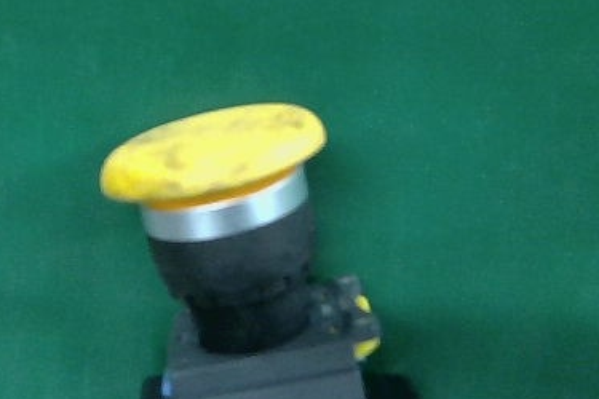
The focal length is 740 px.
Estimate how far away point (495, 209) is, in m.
0.14
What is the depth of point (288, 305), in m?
0.12
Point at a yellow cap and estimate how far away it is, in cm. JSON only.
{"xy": [210, 157], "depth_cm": 11.8}
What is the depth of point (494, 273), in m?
0.14
